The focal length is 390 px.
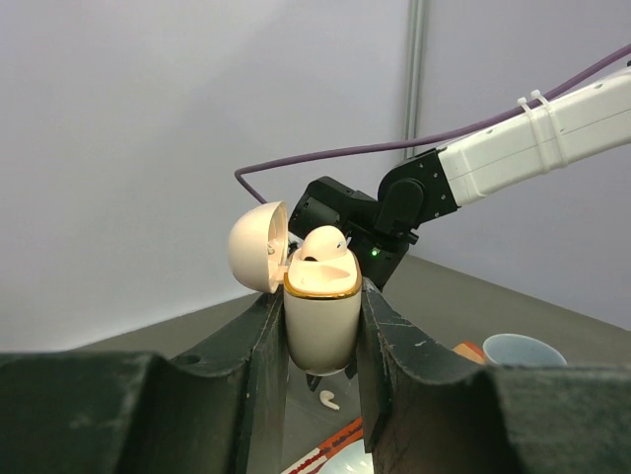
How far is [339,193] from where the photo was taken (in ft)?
1.256

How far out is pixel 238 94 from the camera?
704 mm

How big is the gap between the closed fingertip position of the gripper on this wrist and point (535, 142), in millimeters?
264

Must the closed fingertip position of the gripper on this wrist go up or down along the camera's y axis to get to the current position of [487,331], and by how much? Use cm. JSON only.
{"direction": "down", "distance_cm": 14.2}

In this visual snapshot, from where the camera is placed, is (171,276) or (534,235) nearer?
(171,276)

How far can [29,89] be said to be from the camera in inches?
20.36

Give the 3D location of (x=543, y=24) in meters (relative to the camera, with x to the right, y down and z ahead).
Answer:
(0.427, -0.408, 0.729)

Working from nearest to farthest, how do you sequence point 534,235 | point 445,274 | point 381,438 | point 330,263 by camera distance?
point 381,438, point 330,263, point 534,235, point 445,274

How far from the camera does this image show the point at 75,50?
537mm

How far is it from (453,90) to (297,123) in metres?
0.390

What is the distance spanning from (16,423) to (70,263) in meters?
0.677

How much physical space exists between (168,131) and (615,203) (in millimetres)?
800

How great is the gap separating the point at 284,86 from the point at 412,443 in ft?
2.555

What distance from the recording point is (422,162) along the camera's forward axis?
339 millimetres

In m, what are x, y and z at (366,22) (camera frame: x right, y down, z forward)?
(0.101, -0.476, 0.847)

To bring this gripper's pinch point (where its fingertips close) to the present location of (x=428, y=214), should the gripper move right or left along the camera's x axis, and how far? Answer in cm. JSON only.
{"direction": "right", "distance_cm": 9.6}

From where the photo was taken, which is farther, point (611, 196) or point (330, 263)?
point (611, 196)

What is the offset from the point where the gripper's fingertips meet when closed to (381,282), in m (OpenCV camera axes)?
(0.061, 0.027, 0.244)

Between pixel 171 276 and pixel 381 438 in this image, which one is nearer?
pixel 381 438

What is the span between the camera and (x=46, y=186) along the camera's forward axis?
556 mm

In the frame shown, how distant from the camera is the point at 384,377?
0.230 feet

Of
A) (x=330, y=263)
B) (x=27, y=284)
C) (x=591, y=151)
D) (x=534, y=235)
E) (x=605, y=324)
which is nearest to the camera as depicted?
(x=330, y=263)

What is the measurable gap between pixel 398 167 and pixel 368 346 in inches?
10.86

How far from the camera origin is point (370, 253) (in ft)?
1.238

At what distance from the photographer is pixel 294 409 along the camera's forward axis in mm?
483

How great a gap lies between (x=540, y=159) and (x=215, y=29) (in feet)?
1.869

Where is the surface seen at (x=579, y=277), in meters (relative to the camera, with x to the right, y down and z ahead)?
(0.514, 0.080, 0.758)
